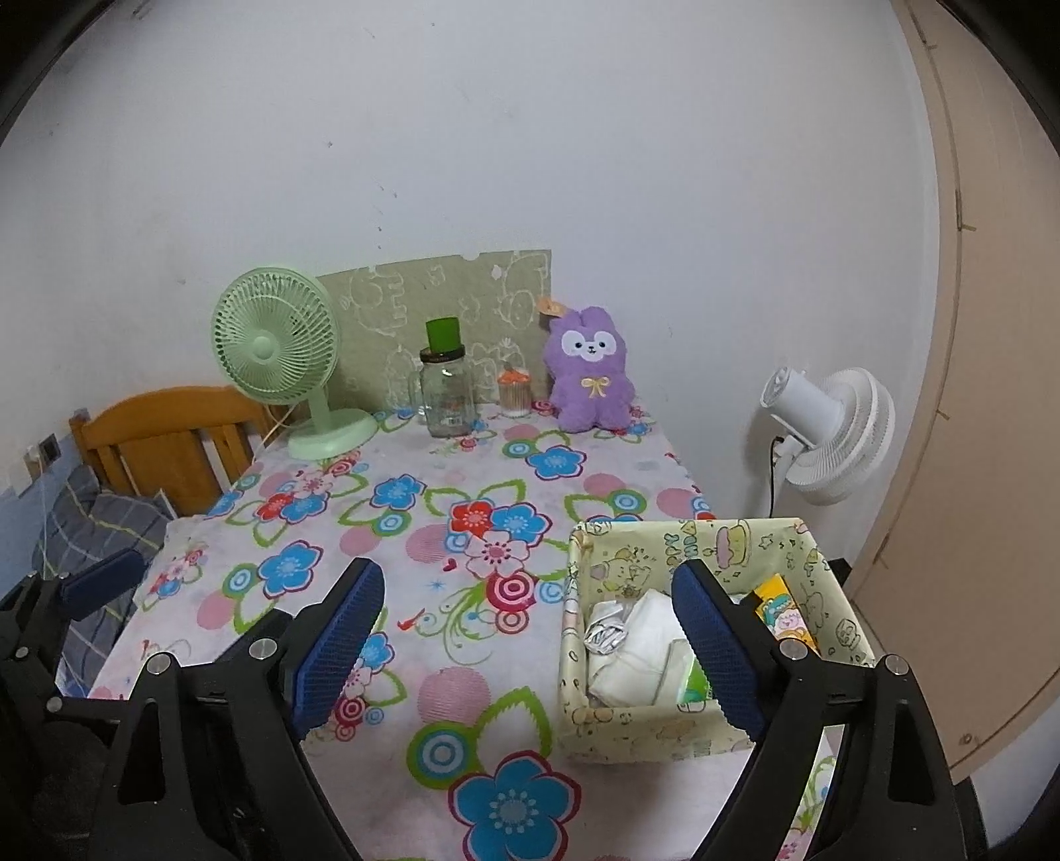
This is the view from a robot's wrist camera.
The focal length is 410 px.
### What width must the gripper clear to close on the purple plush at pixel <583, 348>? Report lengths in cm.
Roughly 11.8 centimeters

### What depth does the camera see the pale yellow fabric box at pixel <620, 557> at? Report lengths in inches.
Roughly 11.5 inches

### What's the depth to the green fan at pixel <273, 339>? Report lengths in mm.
Roughly 467 millimeters

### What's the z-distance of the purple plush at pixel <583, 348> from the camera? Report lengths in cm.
Roughly 63.4 centimeters

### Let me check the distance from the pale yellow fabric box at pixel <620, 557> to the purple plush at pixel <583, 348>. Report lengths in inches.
Roughly 16.6 inches

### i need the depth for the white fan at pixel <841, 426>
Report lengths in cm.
Roughly 58.2 centimeters

